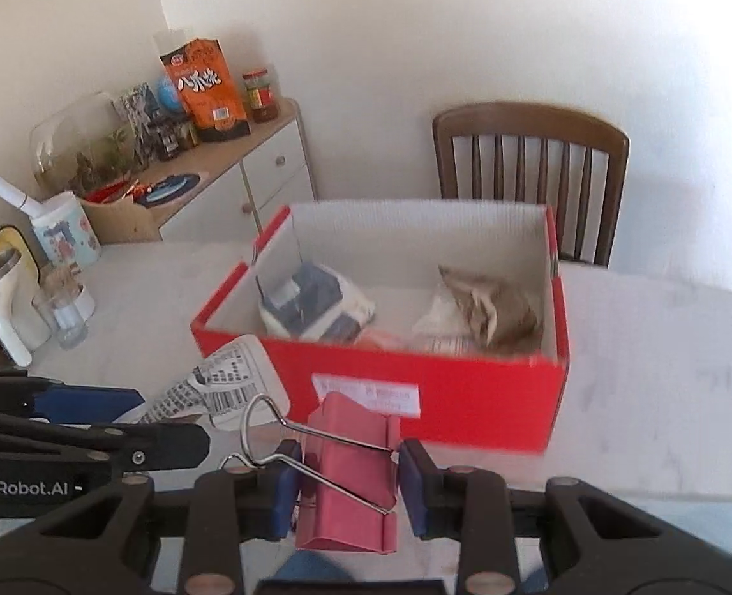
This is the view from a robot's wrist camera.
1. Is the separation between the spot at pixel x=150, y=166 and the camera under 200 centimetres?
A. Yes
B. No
A
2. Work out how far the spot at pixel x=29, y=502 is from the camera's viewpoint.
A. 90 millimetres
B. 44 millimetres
A
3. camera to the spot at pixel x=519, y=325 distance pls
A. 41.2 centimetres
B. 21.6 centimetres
A
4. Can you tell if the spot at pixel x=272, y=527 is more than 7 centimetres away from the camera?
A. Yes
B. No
A
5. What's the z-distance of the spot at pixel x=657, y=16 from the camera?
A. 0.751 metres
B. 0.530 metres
A
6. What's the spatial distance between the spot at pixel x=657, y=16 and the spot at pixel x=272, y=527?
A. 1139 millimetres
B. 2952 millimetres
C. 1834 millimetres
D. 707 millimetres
A
